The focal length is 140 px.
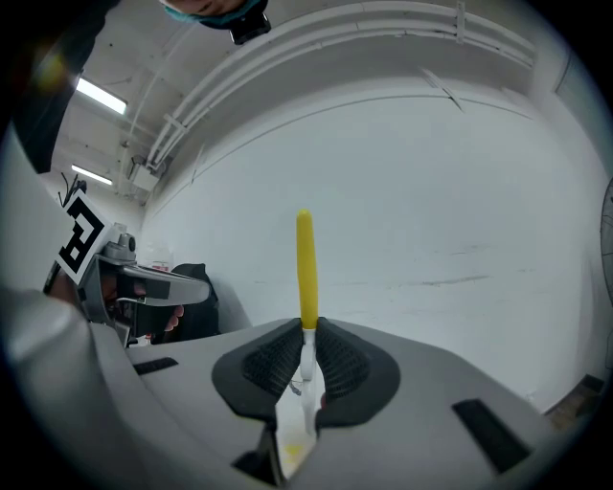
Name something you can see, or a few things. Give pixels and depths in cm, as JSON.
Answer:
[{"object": "brush", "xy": [305, 261], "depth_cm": 9.8}]

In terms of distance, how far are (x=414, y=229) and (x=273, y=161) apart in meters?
0.884

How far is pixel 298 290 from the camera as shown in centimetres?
62.5

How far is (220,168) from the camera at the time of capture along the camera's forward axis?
1119 millimetres

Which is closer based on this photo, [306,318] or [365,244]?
[306,318]

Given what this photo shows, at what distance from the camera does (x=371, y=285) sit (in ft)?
1.690

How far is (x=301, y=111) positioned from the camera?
0.874m

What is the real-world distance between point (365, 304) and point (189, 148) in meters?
3.123

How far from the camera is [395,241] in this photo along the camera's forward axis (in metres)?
0.512

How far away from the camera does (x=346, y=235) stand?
58.9 cm

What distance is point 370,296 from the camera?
509 mm

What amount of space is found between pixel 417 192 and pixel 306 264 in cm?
65.6

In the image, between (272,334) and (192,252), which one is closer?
(272,334)

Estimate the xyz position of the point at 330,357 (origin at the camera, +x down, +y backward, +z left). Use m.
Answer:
(0.074, -0.081, -0.014)

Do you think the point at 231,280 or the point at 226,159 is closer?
the point at 231,280

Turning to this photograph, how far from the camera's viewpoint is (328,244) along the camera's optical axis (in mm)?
612

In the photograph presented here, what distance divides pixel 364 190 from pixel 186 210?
1.722m

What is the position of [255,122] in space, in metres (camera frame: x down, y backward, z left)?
(-1.192, -1.090, 0.519)
